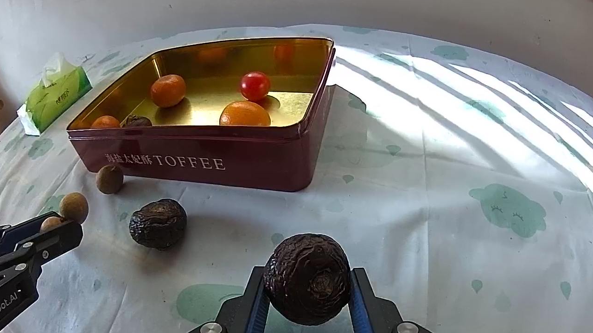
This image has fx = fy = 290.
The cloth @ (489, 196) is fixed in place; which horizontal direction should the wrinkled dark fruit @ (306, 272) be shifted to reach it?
right
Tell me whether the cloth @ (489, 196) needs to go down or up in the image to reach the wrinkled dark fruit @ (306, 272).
down
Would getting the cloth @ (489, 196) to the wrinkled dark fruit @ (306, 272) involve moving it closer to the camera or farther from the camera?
closer
